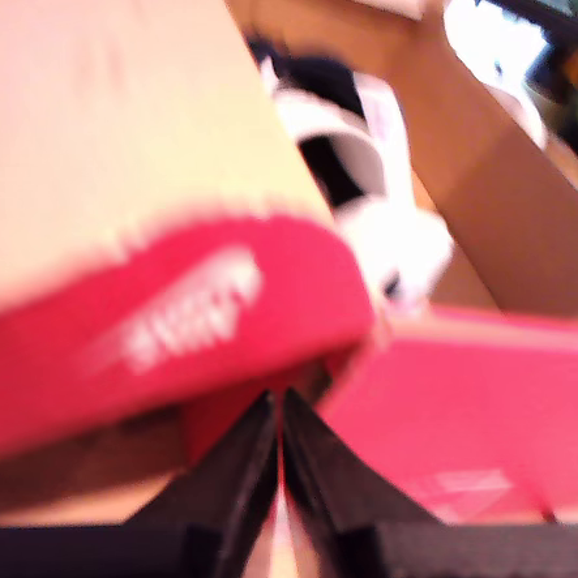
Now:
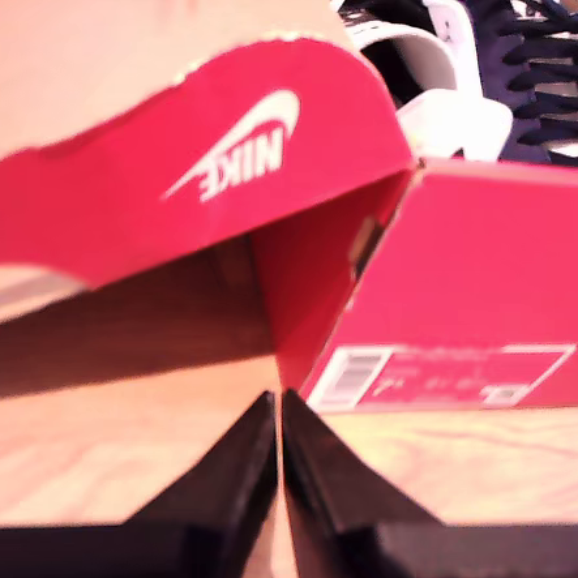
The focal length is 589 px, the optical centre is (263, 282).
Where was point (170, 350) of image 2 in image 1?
[70, 472]
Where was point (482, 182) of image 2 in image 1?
[444, 341]
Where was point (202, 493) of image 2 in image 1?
on the gripper
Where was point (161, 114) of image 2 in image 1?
[92, 293]
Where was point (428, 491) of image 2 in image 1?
out of view
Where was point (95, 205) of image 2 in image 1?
out of view
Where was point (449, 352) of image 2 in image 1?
hidden
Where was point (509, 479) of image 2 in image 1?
out of view
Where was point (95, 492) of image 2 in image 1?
out of view
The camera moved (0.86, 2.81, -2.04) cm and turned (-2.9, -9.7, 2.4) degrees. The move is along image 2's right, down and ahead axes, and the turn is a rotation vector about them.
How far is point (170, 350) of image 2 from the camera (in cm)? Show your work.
Match in image 1: (70, 472)
Lens distortion: small
Without the rotation = (70, 472) rotated by (2.9, 9.7, -2.4) degrees = (185, 438)
Shift in y = 438 − 350 = 88 px
Pixels from centre = 438 − 282 = 156 px
Depth = (focal length × move down − pixels from centre × move ahead) ÷ shift = (589 × 2.81 − 156 × (-2.04)) ÷ 88 = (1655.09 − (-318.24)) ÷ 88 = 1973.33 ÷ 88 = 22.4 cm
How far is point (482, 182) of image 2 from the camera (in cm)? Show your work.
Match in image 1: (444, 341)
Lens distortion: small
Without the rotation = (444, 341) rotated by (2.9, 9.7, -2.4) degrees = (561, 304)
Shift in y = 304 − 182 = 122 px
Pixels from centre = 304 − 282 = 22 px
Depth = (focal length × move down − pixels from centre × move ahead) ÷ shift = (589 × 2.81 − 22 × (-2.04)) ÷ 122 = (1655.09 − (-44.88)) ÷ 122 = 1699.97 ÷ 122 = 13.9 cm
